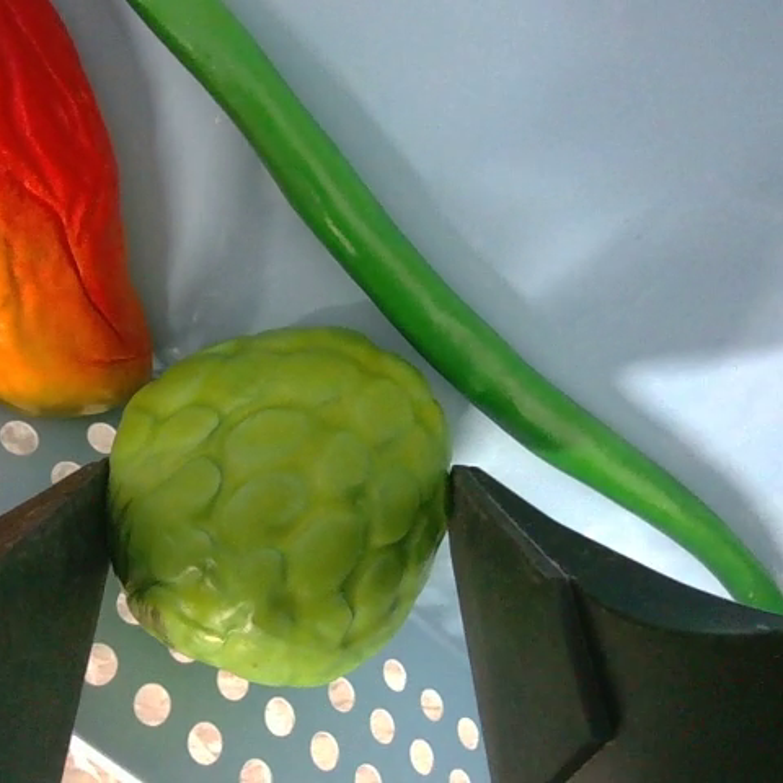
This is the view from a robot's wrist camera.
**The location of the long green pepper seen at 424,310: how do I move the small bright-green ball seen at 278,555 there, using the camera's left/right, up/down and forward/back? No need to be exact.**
3 cm to the right, 4 cm up, 2 cm forward

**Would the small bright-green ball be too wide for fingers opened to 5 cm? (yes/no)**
yes

